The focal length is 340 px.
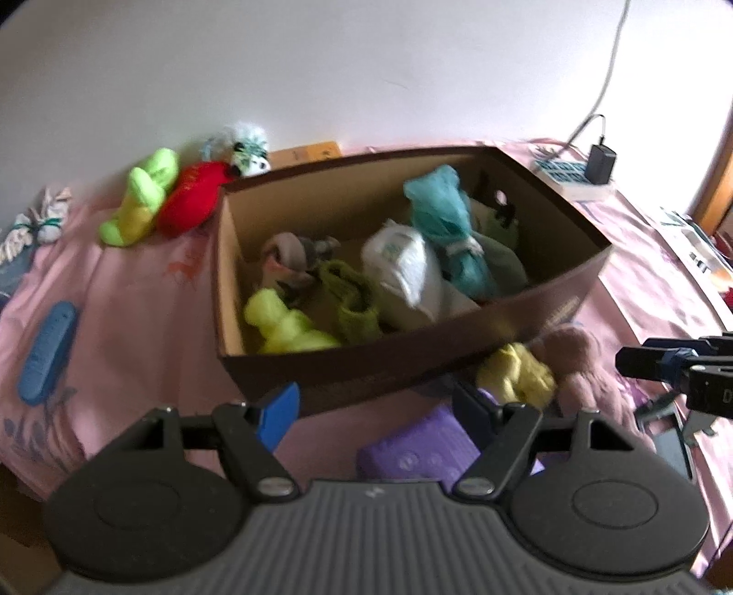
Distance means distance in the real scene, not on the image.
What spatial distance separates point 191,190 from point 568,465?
1.658 feet

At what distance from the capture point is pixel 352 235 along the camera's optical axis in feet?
1.31

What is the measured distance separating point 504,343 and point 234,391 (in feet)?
0.77

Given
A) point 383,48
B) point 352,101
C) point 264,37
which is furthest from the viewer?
point 352,101

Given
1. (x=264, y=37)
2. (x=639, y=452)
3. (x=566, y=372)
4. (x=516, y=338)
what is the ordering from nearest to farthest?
1. (x=639, y=452)
2. (x=566, y=372)
3. (x=516, y=338)
4. (x=264, y=37)

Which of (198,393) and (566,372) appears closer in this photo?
(566,372)

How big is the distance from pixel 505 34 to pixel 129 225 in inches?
28.41

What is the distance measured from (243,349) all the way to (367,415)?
0.373 feet

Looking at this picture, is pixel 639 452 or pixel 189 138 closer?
pixel 639 452

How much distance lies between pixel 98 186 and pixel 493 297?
70.9cm

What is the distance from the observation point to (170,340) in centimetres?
32.6

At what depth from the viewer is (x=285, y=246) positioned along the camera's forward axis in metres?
0.31

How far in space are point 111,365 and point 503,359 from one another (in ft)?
1.30

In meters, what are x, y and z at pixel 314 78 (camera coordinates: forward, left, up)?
(0.471, 0.105, 0.377)

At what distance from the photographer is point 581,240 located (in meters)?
0.28

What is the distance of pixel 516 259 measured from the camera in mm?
319

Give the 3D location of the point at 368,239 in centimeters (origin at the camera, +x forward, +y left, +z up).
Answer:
(40.5, 1.1, 7.8)

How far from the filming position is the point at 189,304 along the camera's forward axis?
361 mm

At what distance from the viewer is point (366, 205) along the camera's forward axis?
37.4cm

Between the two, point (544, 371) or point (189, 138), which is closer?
point (544, 371)

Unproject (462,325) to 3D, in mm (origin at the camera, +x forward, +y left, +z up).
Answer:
(207, -53, -13)

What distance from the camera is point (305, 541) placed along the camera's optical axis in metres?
0.05

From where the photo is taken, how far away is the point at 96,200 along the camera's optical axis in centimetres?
48.4
